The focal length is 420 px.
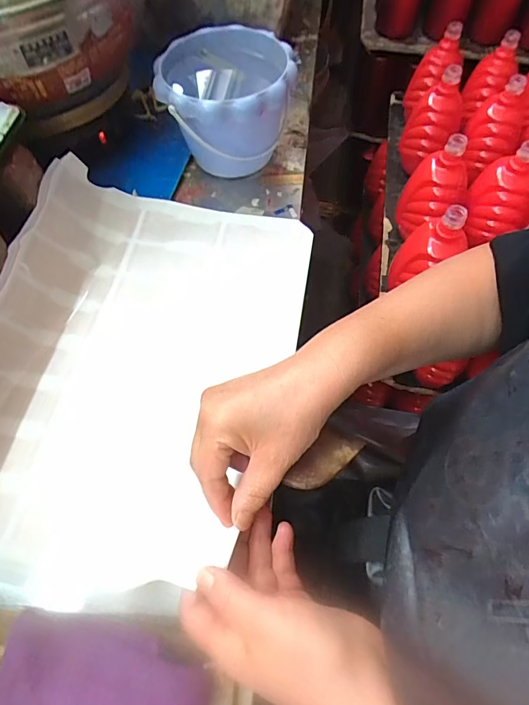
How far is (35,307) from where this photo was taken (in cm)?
42.1

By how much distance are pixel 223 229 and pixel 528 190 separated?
446 mm

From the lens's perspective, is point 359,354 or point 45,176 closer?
point 359,354

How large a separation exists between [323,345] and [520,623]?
0.182 m

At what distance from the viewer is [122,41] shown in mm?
429

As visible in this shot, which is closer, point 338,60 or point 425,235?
point 425,235

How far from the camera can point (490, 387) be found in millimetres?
232

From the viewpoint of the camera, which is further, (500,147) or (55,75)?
(500,147)

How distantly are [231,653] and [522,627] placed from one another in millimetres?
154

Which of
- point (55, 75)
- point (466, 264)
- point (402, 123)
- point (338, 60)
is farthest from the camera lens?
point (338, 60)

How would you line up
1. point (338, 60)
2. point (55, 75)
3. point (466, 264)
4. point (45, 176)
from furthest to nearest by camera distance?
1. point (338, 60)
2. point (45, 176)
3. point (55, 75)
4. point (466, 264)

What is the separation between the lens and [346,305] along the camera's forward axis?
46.59 inches

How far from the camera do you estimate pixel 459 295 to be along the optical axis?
0.325 metres

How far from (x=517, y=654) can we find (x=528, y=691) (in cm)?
1.2

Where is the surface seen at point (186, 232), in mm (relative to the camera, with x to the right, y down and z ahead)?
(-93, -142, 495)

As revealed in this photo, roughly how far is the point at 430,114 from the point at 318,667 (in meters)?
0.785

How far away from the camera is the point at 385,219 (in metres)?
0.739

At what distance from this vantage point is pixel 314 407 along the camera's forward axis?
10.68 inches

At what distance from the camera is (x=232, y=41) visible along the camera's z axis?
502 mm

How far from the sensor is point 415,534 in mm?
229

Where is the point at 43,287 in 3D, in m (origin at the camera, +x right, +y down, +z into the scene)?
(-0.226, -0.066, 0.428)

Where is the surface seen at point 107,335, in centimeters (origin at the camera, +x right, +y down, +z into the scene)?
(-16.1, -1.8, 43.1)

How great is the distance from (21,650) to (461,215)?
579mm
